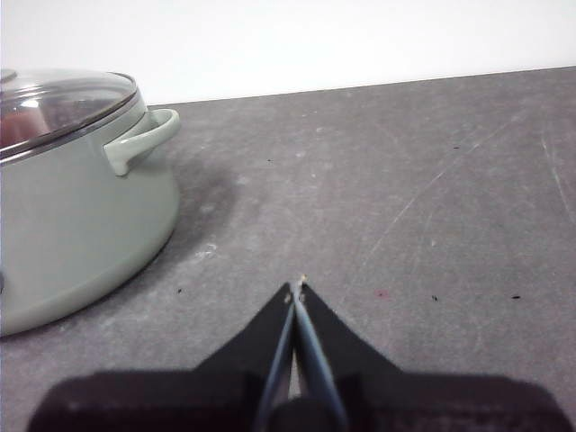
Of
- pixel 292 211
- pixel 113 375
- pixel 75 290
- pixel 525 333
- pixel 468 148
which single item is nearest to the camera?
pixel 113 375

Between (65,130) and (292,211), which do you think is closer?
(65,130)

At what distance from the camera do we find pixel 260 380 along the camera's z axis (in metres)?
0.072

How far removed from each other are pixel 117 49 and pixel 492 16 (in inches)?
25.74

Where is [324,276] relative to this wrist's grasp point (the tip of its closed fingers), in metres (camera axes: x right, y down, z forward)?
(0.023, 0.023, 0.182)

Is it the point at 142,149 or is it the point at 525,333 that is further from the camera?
the point at 142,149

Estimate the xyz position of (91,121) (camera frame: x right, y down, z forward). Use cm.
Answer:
(-13.8, -6.3, 27.6)

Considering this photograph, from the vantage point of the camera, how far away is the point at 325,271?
12.64 inches

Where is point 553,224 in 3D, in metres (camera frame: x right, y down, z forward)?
(0.210, 0.008, 0.330)

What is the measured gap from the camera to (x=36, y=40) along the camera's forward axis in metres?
0.765

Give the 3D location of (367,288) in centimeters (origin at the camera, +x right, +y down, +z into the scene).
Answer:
(5.3, 5.4, 29.9)

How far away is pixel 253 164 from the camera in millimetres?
514

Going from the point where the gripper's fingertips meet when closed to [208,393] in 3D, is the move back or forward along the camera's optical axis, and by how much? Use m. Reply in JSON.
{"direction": "back", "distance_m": 0.080}

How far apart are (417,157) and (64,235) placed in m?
0.361

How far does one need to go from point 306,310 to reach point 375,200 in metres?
0.305

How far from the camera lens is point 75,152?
0.266 meters

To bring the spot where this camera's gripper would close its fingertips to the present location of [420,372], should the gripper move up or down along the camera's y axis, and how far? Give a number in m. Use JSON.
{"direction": "down", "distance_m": 0.065}

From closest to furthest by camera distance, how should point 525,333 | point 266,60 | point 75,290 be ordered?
1. point 525,333
2. point 75,290
3. point 266,60

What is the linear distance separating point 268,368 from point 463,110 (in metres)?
0.570

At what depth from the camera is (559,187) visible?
1.226 ft

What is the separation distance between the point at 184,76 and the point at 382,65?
1.214ft

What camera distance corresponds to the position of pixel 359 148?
510mm

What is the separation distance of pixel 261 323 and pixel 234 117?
2.024 feet

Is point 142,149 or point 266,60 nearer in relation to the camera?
point 142,149

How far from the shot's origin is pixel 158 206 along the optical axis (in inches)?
13.24

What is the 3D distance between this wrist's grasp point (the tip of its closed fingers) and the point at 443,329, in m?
0.164

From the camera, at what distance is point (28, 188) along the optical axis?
25.0 cm
